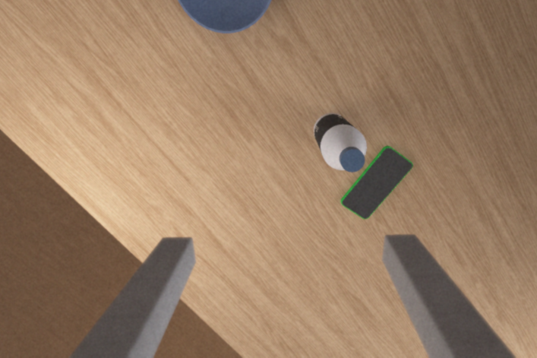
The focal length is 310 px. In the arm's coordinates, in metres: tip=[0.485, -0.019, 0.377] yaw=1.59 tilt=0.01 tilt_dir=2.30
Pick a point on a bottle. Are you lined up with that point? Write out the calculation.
Bottle: pixel (340, 143)
Spot straight below the gripper: (283, 96)
Error right in the picture ≈ 0.074 m
Error up in the picture ≈ -0.044 m
Picture right, in the arm's axes = (cos(yaw), sin(yaw)) = (cos(1.59), sin(1.59)) = (-0.019, 1.000)
Picture up, in the arm's axes = (-sin(yaw), cos(yaw)) = (-1.000, -0.019)
Move = error right × picture right + error up × picture up = 0.074 × (-0.019, 1.000) + (-0.044) × (-1.000, -0.019) = (0.043, 0.075) m
Goal = tip + move = (0.485, -0.019) + (0.043, 0.075) = (0.528, 0.056) m
Distance to move = √(0.043² + 0.075²) = 0.086 m
Lined up (within 0.02 m)? 0.086 ≥ 0.02, so no
